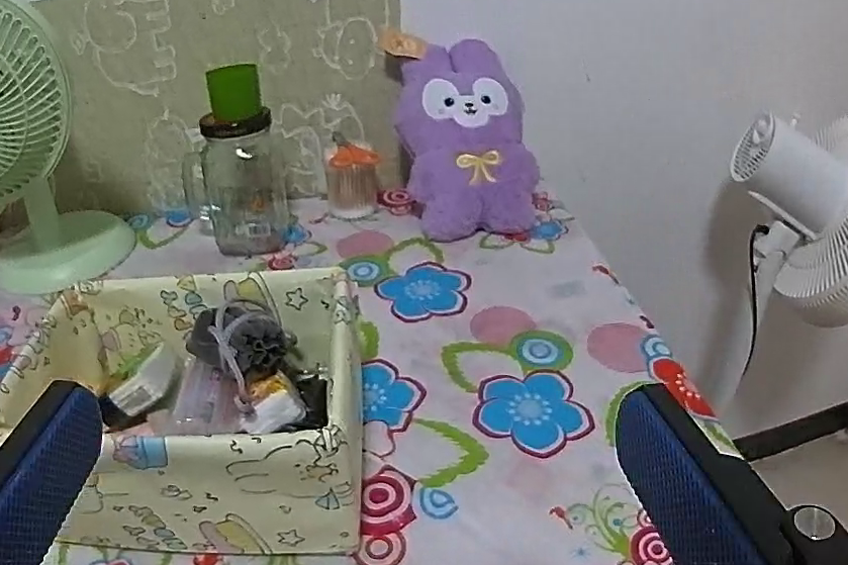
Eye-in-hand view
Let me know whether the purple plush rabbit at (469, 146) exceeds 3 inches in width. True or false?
True.
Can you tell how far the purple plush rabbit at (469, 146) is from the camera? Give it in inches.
Approx. 24.1 inches.
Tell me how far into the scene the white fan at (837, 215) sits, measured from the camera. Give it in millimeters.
Approx. 584 millimeters.
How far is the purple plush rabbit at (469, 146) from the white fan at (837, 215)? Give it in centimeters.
Approx. 47.0 centimeters.
